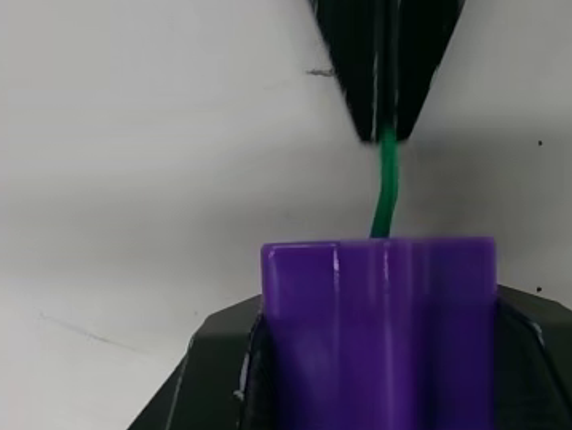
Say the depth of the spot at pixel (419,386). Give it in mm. ~79 mm
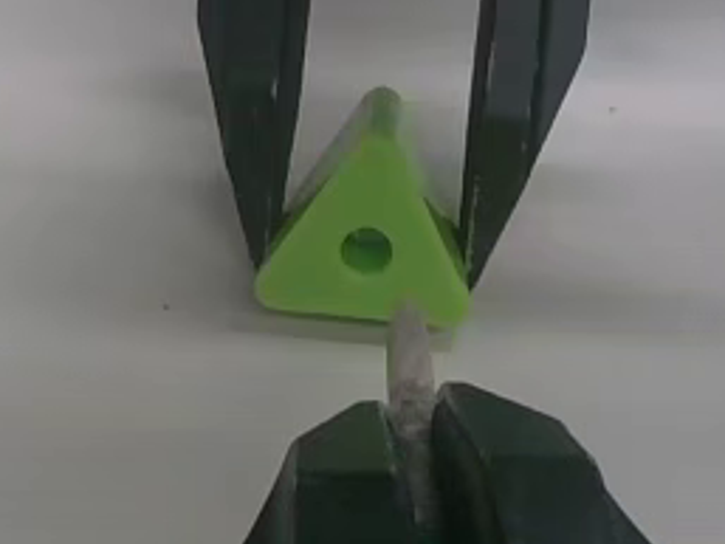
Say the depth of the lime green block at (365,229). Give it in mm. ~171 mm
